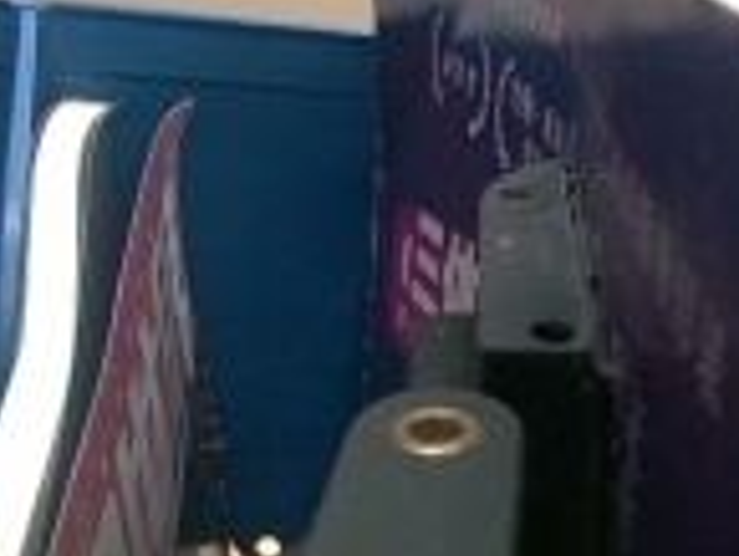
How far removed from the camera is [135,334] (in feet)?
0.536

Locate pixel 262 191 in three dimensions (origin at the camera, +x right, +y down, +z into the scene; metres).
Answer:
(-0.021, -0.018, 0.232)

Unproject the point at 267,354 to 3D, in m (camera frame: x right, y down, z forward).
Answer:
(-0.022, 0.017, 0.255)

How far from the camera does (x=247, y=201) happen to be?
23.3 centimetres

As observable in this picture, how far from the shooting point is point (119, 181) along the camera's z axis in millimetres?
218

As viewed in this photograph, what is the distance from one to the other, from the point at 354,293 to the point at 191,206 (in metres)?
0.043

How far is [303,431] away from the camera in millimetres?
270

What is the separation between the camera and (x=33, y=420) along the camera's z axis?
0.131 meters

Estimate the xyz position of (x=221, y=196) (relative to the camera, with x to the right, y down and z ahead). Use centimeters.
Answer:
(-2.9, -1.7, 23.1)

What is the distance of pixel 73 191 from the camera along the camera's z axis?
177mm

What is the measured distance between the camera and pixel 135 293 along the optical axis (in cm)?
16.6

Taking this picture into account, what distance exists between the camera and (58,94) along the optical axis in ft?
0.690

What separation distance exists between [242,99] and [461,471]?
158 mm

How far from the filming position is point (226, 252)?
238mm
